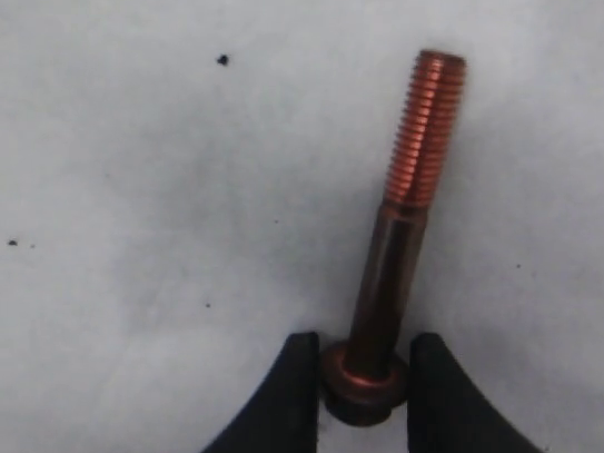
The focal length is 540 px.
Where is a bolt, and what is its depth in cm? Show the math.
Location: (403, 239)
Opposite edges: (354, 425), (425, 50)
Size in pixels = sqrt((425 - 354)**2 + (425 - 50)**2) = 382 px
True size ~ 7.1 cm
Depth = focal length * true size / size in pixels = 540 * 7.1 / 382 = 10.0 cm
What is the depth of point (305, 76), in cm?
9.6
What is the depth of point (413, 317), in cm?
12.1
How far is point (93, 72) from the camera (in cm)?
9.4
